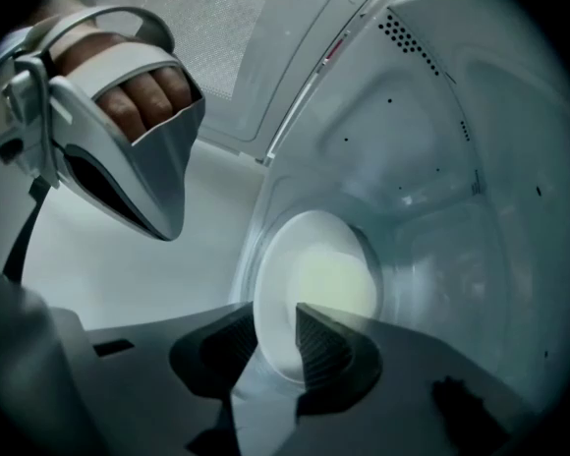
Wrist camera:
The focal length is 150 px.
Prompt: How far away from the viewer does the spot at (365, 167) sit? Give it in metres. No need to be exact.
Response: About 0.17 m

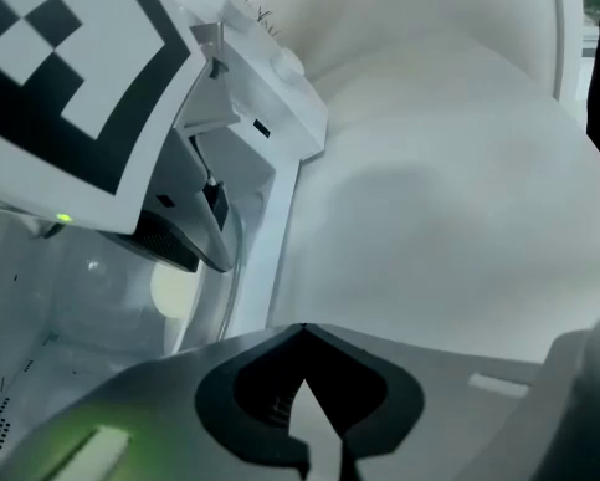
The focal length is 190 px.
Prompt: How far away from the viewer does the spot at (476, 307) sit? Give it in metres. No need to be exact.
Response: About 0.08 m

